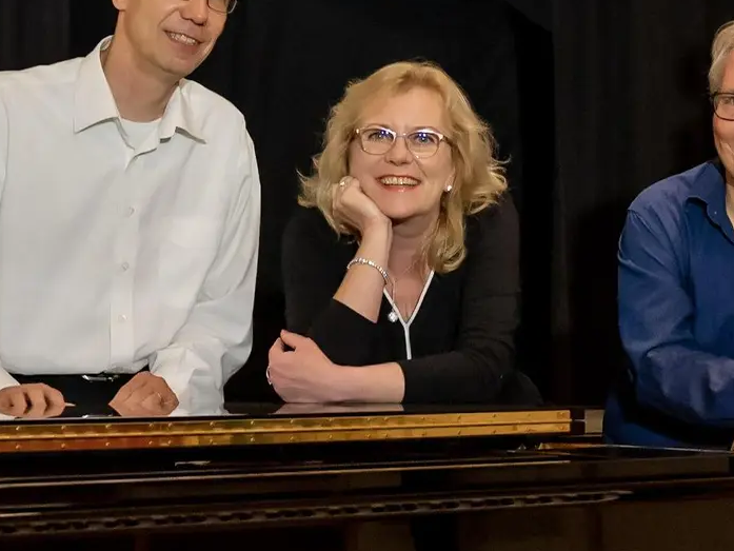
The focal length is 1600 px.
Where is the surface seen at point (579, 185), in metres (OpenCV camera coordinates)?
(0.43, -0.18, 3.25)

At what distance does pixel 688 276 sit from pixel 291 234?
0.79m

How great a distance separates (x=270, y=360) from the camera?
256 centimetres

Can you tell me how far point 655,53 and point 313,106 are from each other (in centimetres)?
78

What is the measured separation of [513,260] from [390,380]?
445 millimetres

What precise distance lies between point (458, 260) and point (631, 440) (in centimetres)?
50

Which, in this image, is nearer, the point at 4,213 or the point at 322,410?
the point at 322,410

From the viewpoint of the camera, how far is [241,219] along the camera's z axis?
3005 mm

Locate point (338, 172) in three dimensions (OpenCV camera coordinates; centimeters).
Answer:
(-5, -19, 296)

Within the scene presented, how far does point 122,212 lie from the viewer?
9.68ft

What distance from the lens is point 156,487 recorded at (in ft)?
5.26

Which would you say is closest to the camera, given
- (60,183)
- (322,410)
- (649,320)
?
(322,410)

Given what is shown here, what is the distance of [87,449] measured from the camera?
1.83m

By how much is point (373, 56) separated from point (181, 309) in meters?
0.64

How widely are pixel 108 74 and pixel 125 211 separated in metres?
0.25

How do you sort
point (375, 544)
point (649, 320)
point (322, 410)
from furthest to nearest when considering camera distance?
point (649, 320)
point (322, 410)
point (375, 544)

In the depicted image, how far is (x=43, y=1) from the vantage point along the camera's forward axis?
111 inches

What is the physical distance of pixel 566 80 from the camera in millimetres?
3263

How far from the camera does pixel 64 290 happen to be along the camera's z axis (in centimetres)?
287

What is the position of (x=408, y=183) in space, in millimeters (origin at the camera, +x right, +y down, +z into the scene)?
(75, -167, 2911)

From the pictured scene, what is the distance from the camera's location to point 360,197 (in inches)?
113

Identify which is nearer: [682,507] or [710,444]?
[682,507]

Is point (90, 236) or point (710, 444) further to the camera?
point (90, 236)
